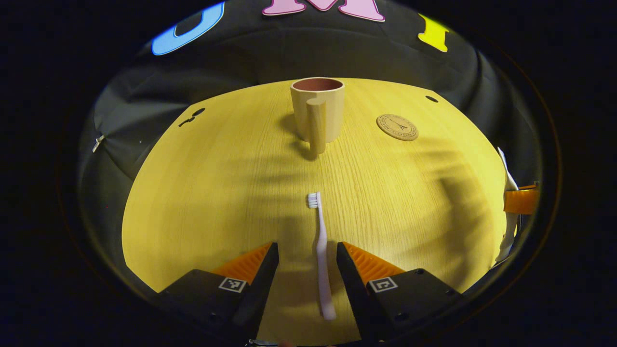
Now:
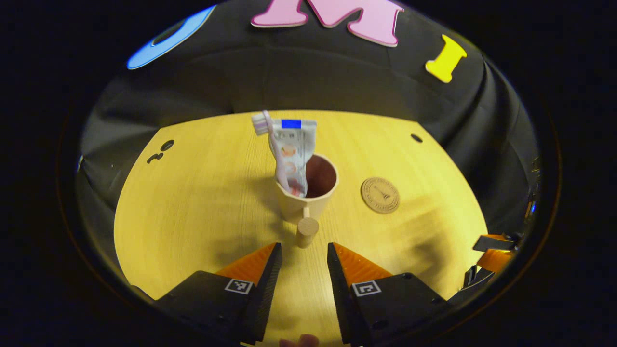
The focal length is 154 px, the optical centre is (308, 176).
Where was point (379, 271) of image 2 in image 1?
on the gripper
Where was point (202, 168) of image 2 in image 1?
[232, 117]
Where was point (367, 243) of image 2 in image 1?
[388, 160]
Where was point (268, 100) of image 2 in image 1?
[288, 72]
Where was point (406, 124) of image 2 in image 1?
[421, 89]
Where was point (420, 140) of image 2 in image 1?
[436, 101]
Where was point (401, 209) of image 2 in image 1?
[420, 140]
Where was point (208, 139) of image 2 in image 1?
[238, 101]
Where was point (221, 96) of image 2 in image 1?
[247, 70]
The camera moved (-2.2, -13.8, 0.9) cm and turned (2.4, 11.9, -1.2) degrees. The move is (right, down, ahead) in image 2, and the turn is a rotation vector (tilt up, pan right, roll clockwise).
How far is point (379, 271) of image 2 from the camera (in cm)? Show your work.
Same point in image 1: it moves with the camera, so can't triangulate
Estimated depth: about 8.1 cm
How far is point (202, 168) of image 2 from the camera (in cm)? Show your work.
Same point in image 1: (232, 117)
Lens distortion: too large to triangulate
Estimated depth: about 27.6 cm
